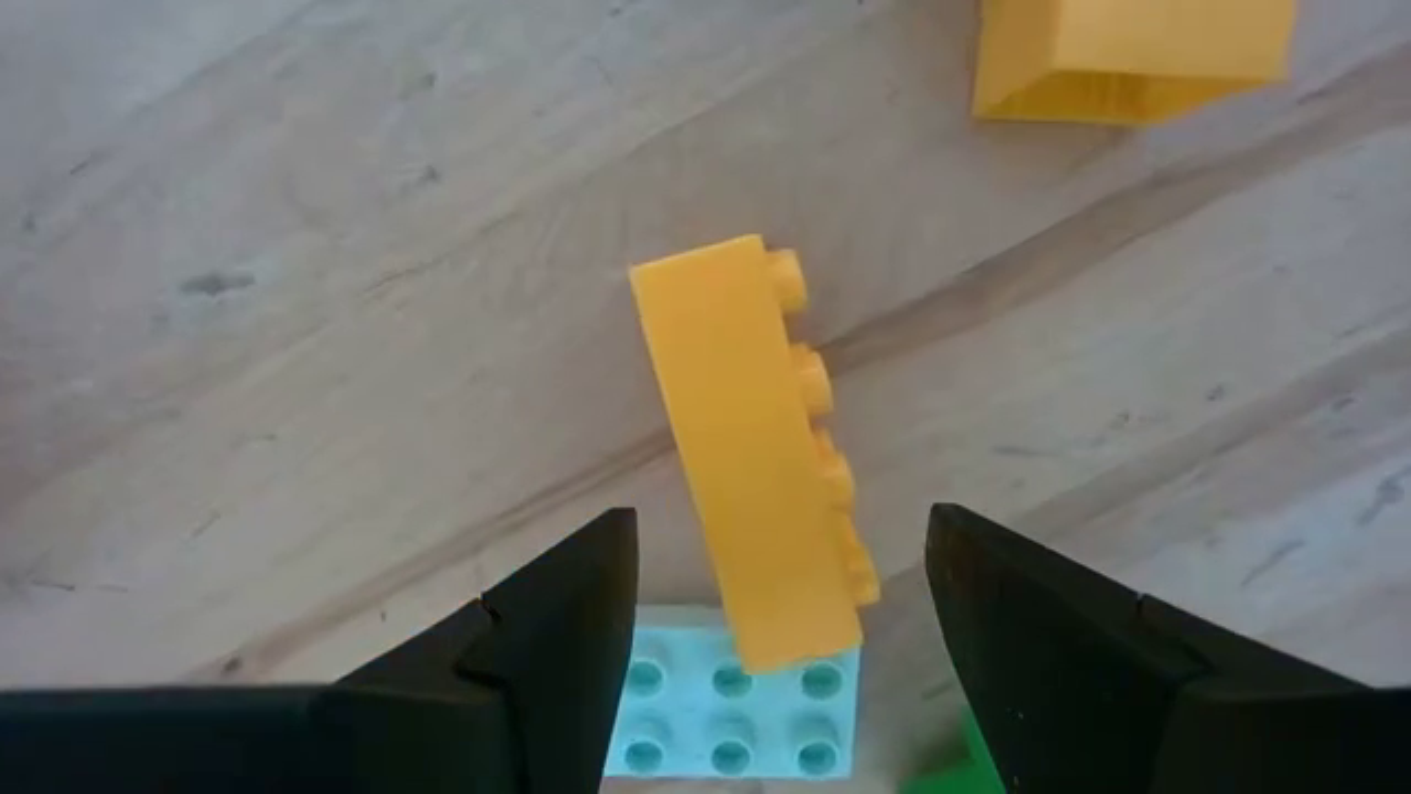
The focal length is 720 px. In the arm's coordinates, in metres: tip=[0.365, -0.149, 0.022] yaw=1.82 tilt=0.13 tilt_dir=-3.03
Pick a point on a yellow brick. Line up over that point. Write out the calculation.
Yellow brick: pixel (752, 451)
Spot straight below the gripper: (777, 529)
Error right in the picture ≈ -0.004 m
Error up in the picture ≈ 0.012 m
Picture right, in the arm's axes = (cos(yaw), sin(yaw)) = (cos(1.82), sin(1.82)) = (-0.247, 0.969)
Picture up, in the arm's axes = (-sin(yaw), cos(yaw)) = (-0.969, -0.247)
Move = error right · picture right + error up · picture up = -0.004 · (-0.247, 0.969) + 0.012 · (-0.969, -0.247) = (-0.011, -0.007) m
Target = tip + move = (0.365, -0.149) + (-0.011, -0.007) = (0.354, -0.156) m
Distance to move = √((-0.011)² + (-0.007)²) = 0.013 m
Lined up before the move (within 0.02 m)? 0.013 < 0.02, so yes
